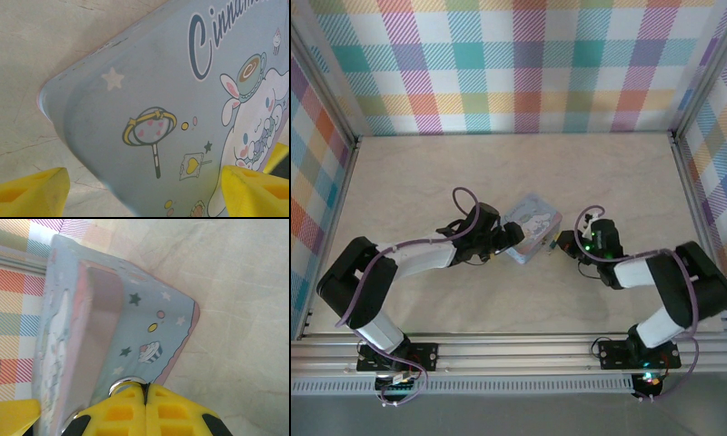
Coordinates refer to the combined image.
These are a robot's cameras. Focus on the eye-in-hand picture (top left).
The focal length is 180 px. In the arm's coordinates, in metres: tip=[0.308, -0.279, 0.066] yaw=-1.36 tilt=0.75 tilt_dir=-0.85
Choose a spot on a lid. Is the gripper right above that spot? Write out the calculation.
Lid: pixel (149, 104)
Going straight down, the gripper lands at: (143, 176)
Gap right in the picture ≈ -0.009 m (as if seen from straight overhead; perspective puts the point's pixel right of the landing spot)
Gap up in the picture ≈ 0.039 m
Picture right, in the arm's axes = (cos(yaw), sin(yaw)) = (cos(-1.36), sin(-1.36)) = (0.209, -0.978)
Picture up, in the arm's axes = (-sin(yaw), cos(yaw)) = (0.978, 0.209)
Move = gap right · picture right + gap up · picture up = -0.009 · (0.209, -0.978) + 0.039 · (0.978, 0.209) = (0.036, 0.017) m
New position = tip + move = (0.308, -0.279) + (0.036, 0.017) = (0.344, -0.262) m
Distance to move = √(0.036² + 0.017²) = 0.040 m
Lined up (within 0.02 m)? 0.040 ≥ 0.02, so no
